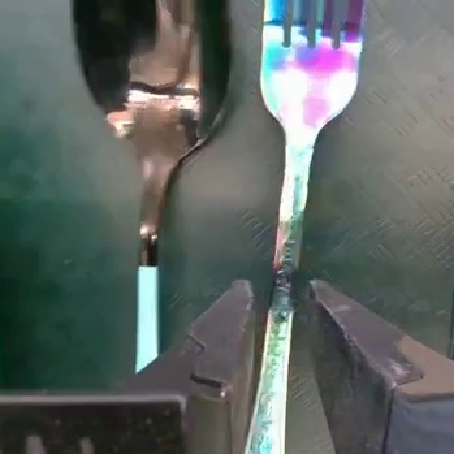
[request] If this photo were flipped left to right, would the spoon near (154, 78) appear to the right or left of the fork near (303, 78)?
[reply] Right.
[request] From the viewpoint of someone looking back toward the camera, is the spoon near (154, 78) left of the fork near (303, 78)?
[reply] No.
